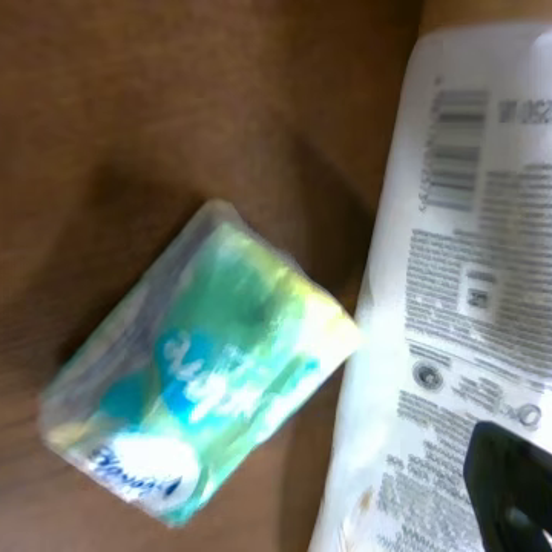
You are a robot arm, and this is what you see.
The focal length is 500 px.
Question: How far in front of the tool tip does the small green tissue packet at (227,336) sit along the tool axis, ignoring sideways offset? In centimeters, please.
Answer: About 2.7cm

